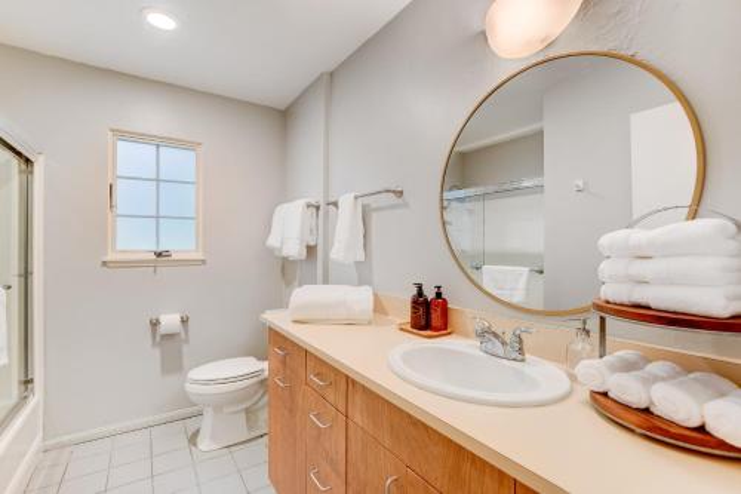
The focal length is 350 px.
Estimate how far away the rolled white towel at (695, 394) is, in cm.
62.9
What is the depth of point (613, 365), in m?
0.77
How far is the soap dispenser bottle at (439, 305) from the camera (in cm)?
140.6
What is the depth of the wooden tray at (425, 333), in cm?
137.9
